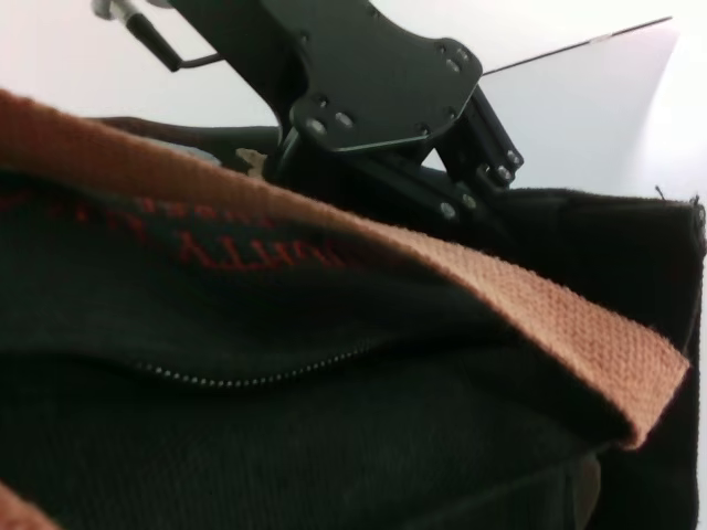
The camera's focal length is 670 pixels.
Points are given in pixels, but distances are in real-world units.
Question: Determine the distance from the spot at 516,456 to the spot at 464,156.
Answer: 92 mm

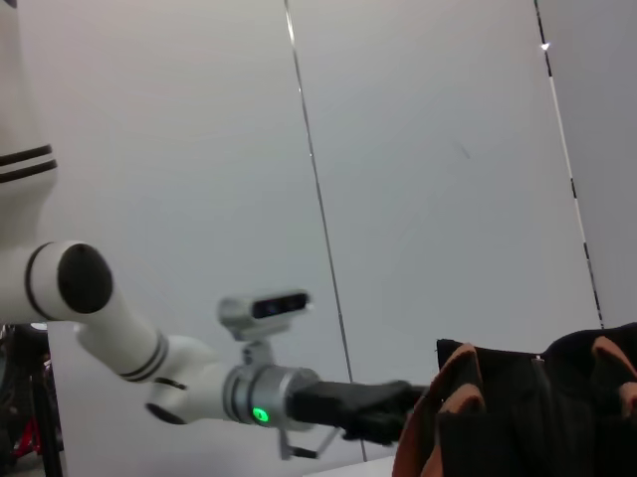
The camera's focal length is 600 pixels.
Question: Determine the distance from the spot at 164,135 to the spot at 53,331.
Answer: 372 mm

